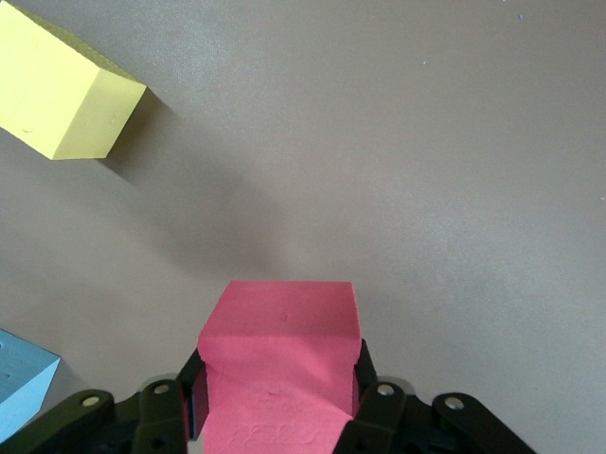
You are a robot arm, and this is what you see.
Depth check: is the surface at (223,412) in front of the surface at (356,119) from the camera's point of view? Write 1 for yes and 0 for no.
1
In three-dimensional space, how far apart are the surface at (347,426) and the surface at (224,428) in inches? Leave out the unit.
2.7
Which sits in front relative to the camera, the surface at (318,402) or the surface at (347,426)?
surface at (347,426)
Determine whether the surface at (154,262) is positioned farther from the camera than the surface at (224,428). Write 1 for yes and 0 for no.
1
Looking at this photo, what's the depth of the surface at (97,269) in inches? Leave out the unit.
11.4
How far is the surface at (154,262) from the surface at (223,412) in inches? Leave out the unit.
7.1
need distance the surface at (97,269) to the surface at (356,119)
Give it in inches. Leave out the unit.
9.1
